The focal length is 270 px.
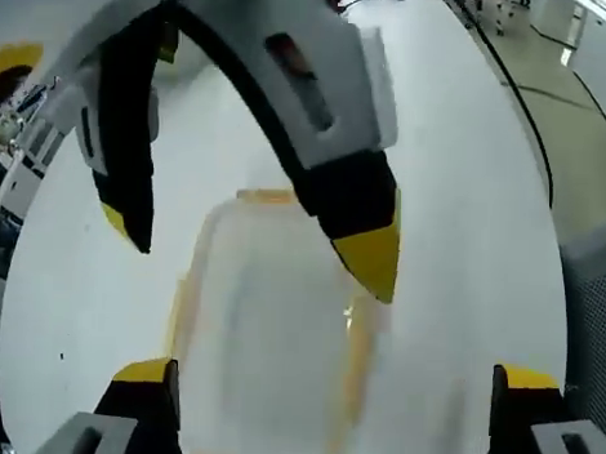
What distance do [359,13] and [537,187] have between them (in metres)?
0.513

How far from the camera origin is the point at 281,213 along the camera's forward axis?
25.2 cm

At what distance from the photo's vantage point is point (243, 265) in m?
0.238

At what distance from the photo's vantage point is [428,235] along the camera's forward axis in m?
0.207

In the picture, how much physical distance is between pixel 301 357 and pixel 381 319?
0.067m

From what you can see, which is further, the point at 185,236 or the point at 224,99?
the point at 224,99

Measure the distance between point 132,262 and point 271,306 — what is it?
194mm

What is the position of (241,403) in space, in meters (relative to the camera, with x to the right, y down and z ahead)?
(-0.054, 0.139, 0.183)

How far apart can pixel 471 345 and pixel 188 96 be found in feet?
1.745

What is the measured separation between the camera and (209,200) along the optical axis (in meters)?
0.284

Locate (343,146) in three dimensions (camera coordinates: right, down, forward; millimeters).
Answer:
(9, -20, 64)

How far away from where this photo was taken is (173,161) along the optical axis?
1.111 feet

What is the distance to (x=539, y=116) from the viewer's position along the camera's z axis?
1.154 m

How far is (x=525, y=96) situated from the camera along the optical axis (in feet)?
4.092

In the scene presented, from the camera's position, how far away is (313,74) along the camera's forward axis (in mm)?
54

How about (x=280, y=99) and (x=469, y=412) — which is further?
(x=469, y=412)

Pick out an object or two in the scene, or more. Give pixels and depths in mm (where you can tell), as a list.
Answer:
- white table [472,177]: 219 mm
- clear plastic container [268,352]
- black cable [533,125]

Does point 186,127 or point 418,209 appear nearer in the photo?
point 418,209
